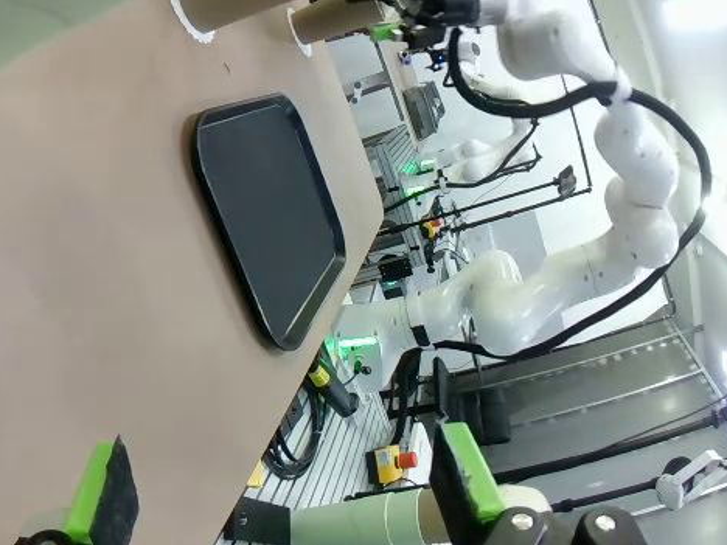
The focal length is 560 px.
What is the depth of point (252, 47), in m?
0.849
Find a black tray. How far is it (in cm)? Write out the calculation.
Location: (258, 176)
Edge pixels: (232, 104), (313, 316)
Span in pixels = sqrt((313 - 232)^2 + (316 - 104)^2) = 227 px
Real span ≈ 28.3 cm
Depth = focal length * real span / span in pixels = 560 * 28.3 / 227 = 69.8 cm
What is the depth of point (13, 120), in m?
0.324
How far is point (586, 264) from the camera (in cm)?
91.4
